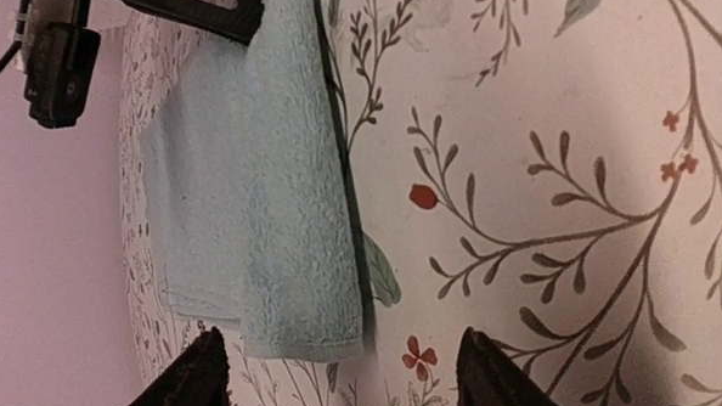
How far do the fingertips need to slide left or right to match up with the towel located at (252, 235), in inches?

1.3 inches to the left or so.

How much more forward travel do the fingers need to be level with the towel located at (252, 235), in inches?

2.2 inches ahead.

